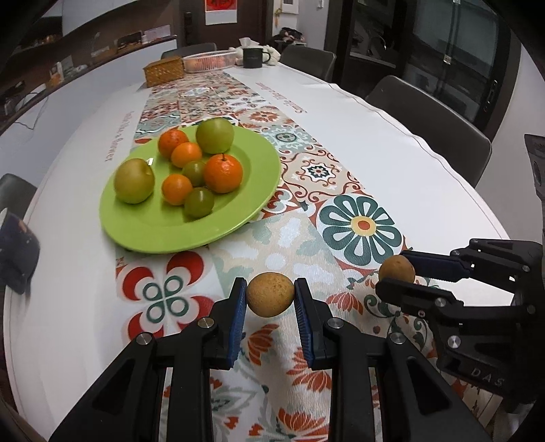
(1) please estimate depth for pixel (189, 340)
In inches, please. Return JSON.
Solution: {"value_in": 2.6}
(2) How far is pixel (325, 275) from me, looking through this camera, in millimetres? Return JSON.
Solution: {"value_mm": 168}
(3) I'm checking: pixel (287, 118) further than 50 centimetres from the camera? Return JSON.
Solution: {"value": false}
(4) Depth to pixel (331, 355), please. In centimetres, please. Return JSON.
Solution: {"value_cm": 6.5}
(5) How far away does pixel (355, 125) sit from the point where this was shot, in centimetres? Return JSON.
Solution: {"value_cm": 34.9}
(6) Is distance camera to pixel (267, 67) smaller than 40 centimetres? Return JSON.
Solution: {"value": false}
